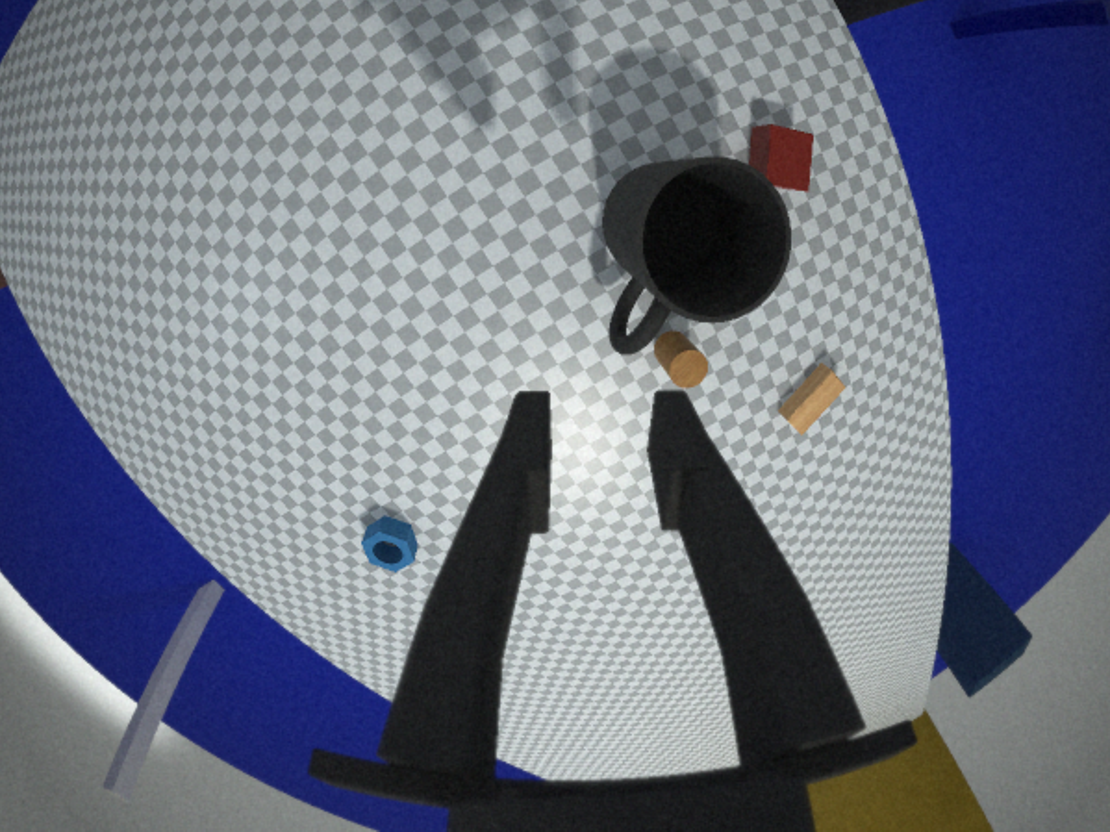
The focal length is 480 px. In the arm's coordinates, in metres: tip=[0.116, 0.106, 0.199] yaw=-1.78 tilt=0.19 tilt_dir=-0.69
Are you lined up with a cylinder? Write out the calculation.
Cylinder: at (681, 360)
Where the gripper would land: (562, 300)
Gap right in the image ≈ 0.067 m
Gap up in the image ≈ -0.028 m
Image right, in the arm's axes = (cos(yaw), sin(yaw)) = (cos(-1.78), sin(-1.78)) = (-0.208, -0.978)
Image up, in the arm's axes = (-sin(yaw), cos(yaw)) = (0.978, -0.208)
Move = gap right × image right + gap up × image up = 0.067 × (-0.208, -0.978) + (-0.028) × (0.978, -0.208) = (-0.041, -0.060) m
Goal = tip + move = (0.116, 0.106) + (-0.041, -0.060) = (0.075, 0.046) m
Length of the move = √((-0.041)² + (-0.060)²) = 0.073 m
Lined up (within 0.02 m)? 0.073 ≥ 0.02, so no
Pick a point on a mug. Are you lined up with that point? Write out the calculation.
Mug: at (693, 243)
Where the gripper would land: (562, 300)
Gap right in the image ≈ 0.082 m
Gap up in the image ≈ 0.038 m
Image right, in the arm's axes = (cos(yaw), sin(yaw)) = (cos(-1.78), sin(-1.78)) = (-0.208, -0.978)
Image up, in the arm's axes = (-sin(yaw), cos(yaw)) = (0.978, -0.208)
Move = gap right × image right + gap up × image up = 0.082 × (-0.208, -0.978) + 0.038 × (0.978, -0.208) = (0.020, -0.088) m
Goal = tip + move = (0.116, 0.106) + (0.020, -0.088) = (0.136, 0.018) m
Length of the move = √(0.020² + (-0.088)²) = 0.090 m
Lined up (within 0.02 m)? 0.090 ≥ 0.02, so no
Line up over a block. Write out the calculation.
Block: at (782, 156)
Where the gripper would land: (562, 300)
Gap right in the image ≈ 0.128 m
Gap up in the image ≈ 0.098 m
Image right, in the arm's axes = (cos(yaw), sin(yaw)) = (cos(-1.78), sin(-1.78)) = (-0.208, -0.978)
Image up, in the arm's axes = (-sin(yaw), cos(yaw)) = (0.978, -0.208)
Move = gap right × image right + gap up × image up = 0.128 × (-0.208, -0.978) + 0.098 × (0.978, -0.208) = (0.069, -0.146) m
Goal = tip + move = (0.116, 0.106) + (0.069, -0.146) = (0.185, -0.040) m
Length of the move = √(0.069² + (-0.146)²) = 0.161 m
Lined up already (within 0.02 m)? 0.161 ≥ 0.02, so no
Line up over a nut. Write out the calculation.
Nut: at (386, 551)
Where the gripper would land: (562, 300)
Gap right in the image ≈ -0.145 m
Gap up in the image ≈ -0.196 m
Image right, in the arm's axes = (cos(yaw), sin(yaw)) = (cos(-1.78), sin(-1.78)) = (-0.208, -0.978)
Image up, in the arm's axes = (-sin(yaw), cos(yaw)) = (0.978, -0.208)
Move = gap right × image right + gap up × image up = -0.145 × (-0.208, -0.978) + (-0.196) × (0.978, -0.208) = (-0.162, 0.183) m
Goal = tip + move = (0.116, 0.106) + (-0.162, 0.183) = (-0.046, 0.289) m
Length of the move = √((-0.162)² + 0.183²) = 0.244 m
Lined up already (within 0.02 m)? 0.244 ≥ 0.02, so no
